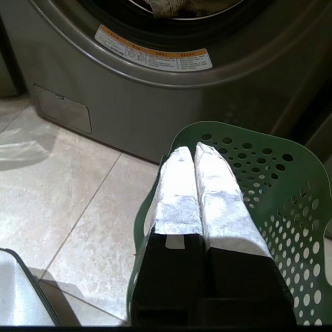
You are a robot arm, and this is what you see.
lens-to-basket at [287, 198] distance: 0.616 m
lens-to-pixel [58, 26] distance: 0.600 m
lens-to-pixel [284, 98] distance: 0.545 m
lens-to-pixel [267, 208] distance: 0.677 m
